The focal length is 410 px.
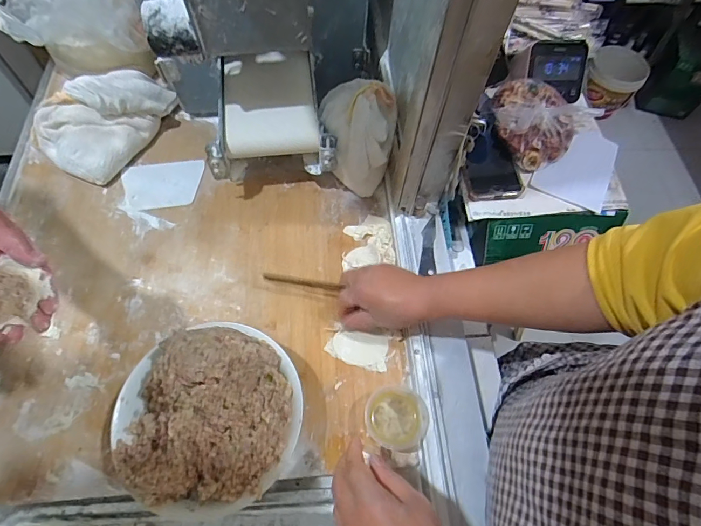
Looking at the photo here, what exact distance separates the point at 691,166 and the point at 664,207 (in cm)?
19.0

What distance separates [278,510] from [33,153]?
65.1cm

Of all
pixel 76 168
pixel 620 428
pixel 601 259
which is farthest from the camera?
pixel 76 168

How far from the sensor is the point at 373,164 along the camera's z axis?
22.02 inches

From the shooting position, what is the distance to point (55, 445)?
0.471 metres

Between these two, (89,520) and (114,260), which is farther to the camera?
(114,260)

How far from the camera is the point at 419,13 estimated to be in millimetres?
449

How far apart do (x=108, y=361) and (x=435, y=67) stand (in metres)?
0.512

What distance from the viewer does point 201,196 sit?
2.080 ft

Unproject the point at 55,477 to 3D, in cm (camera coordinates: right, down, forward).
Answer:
(-33.0, 24.1, 45.6)

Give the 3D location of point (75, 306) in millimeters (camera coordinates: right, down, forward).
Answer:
(-370, 58, 546)

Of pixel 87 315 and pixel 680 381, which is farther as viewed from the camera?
pixel 87 315

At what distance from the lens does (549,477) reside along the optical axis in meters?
0.301

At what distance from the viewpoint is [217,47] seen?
0.485m

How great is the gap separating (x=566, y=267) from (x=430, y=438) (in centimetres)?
24.1

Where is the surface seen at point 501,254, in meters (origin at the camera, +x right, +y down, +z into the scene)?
(0.231, -0.014, 0.622)

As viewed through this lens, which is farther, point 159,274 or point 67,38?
point 67,38

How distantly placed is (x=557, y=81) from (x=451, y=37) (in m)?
0.400

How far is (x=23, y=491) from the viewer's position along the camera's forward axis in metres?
0.450

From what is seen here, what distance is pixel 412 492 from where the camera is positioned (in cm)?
33.8

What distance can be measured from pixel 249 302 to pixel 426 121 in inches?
12.82

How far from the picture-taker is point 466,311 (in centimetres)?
43.3

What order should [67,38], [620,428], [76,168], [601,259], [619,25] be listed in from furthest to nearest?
[619,25] > [67,38] > [76,168] > [601,259] > [620,428]
